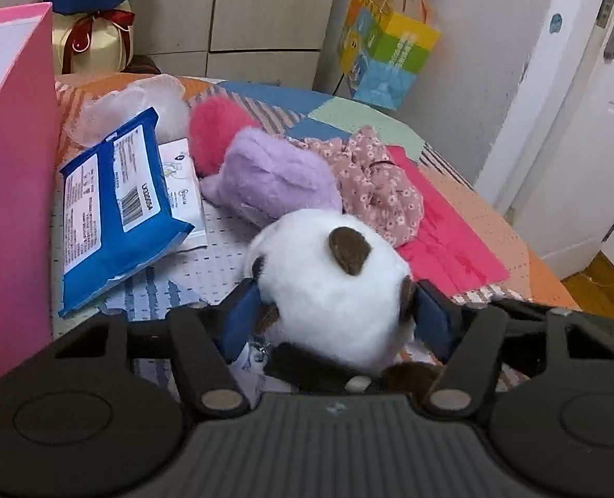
Q: Is the spot at pixel column 144, row 185 farther from the camera than the white plush toy near column 329, row 286, or is it the other way around?
A: The spot at pixel column 144, row 185.
Q: From the camera, how far is the spot at pixel column 309, row 157?
A: 18 cm or so.
Q: Can you measure the white plush toy near column 329, row 286 to the spot at pixel column 338, row 147?
A: The distance is about 16 cm.
Q: Give an estimate of the distance between the spot at pixel column 144, row 185 and the spot at pixel column 148, row 53.
A: They're about 83 cm apart.
